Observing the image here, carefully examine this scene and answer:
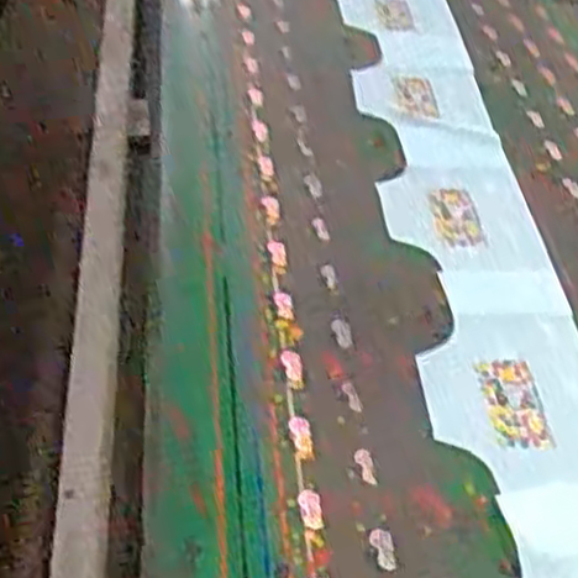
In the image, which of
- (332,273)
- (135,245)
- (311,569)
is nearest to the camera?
(311,569)

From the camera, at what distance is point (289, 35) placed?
4.201 ft

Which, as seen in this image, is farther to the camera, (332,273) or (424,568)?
(332,273)

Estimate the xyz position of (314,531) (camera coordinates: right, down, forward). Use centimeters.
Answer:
(2.0, 18.6, 71.9)

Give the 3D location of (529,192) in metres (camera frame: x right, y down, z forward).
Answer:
(0.284, -0.115, 1.095)

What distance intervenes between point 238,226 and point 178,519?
0.384m

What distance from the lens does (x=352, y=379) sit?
82.7cm

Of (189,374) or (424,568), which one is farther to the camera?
(189,374)

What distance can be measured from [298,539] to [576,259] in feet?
1.517

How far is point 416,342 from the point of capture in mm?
869

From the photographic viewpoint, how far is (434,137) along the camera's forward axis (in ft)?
3.790

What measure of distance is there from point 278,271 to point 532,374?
10.64 inches

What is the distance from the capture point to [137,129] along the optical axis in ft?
3.571

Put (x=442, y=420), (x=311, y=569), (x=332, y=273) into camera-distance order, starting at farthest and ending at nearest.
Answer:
(x=332, y=273)
(x=442, y=420)
(x=311, y=569)

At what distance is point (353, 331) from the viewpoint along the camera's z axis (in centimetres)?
87.1

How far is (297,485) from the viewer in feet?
2.446

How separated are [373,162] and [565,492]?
478mm

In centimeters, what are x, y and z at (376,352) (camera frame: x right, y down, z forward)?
(8.0, 5.8, 85.6)

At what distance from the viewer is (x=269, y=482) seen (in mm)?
747

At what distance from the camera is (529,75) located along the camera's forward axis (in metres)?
1.322

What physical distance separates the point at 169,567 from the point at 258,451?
0.121 meters

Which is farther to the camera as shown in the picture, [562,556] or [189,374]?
[189,374]

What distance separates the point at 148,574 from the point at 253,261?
357mm
